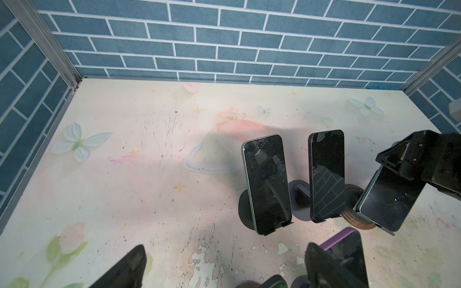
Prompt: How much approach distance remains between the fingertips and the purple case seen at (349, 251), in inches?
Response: 2.1

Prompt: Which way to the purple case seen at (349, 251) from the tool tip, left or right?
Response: right

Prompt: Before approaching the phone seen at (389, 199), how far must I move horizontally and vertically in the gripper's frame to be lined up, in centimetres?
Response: right: 29.3, down: 10.0

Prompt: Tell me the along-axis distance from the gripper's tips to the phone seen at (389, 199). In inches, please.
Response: 6.2

